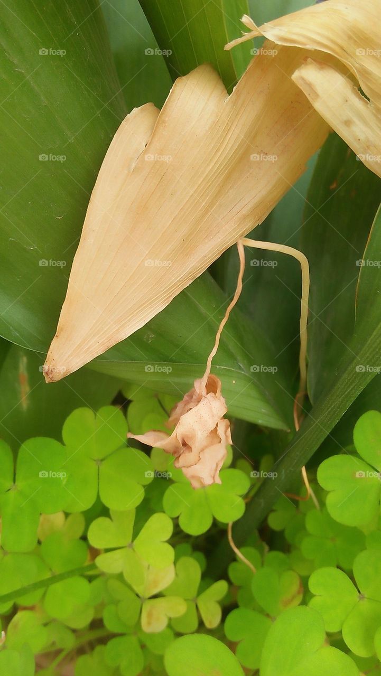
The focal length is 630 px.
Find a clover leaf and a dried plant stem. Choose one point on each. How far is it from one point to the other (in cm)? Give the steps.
Clover leaf: pixel (103, 461), depth ≈ 21.0 cm
Dried plant stem: pixel (301, 335), depth ≈ 20.5 cm
Offset in the image plane ≈ 7.7 cm
Depth offset = 21.0 - 20.5 = 0.5 cm
Total distance = √(offset in the image plane² + depth offset²) = √(7.7² + 0.5²) = 7.7 cm
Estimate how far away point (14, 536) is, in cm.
19.8
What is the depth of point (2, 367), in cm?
22.1
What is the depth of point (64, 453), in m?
0.202
